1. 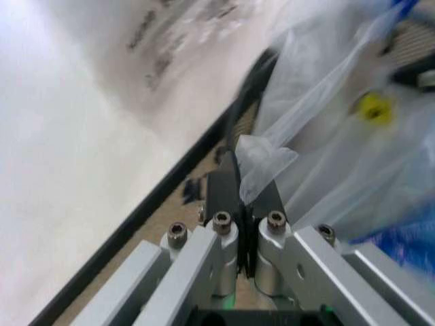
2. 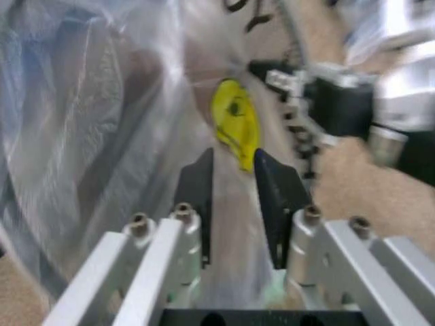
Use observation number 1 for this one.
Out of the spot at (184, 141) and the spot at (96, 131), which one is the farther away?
the spot at (184, 141)

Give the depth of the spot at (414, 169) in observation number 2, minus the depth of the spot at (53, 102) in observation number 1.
-8.0 in

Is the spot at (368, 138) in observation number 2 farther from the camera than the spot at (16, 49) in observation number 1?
no

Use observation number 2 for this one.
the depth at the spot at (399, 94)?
5.4 in

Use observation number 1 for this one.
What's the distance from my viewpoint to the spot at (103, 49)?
12.5 in

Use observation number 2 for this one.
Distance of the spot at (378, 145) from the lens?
6.0 in

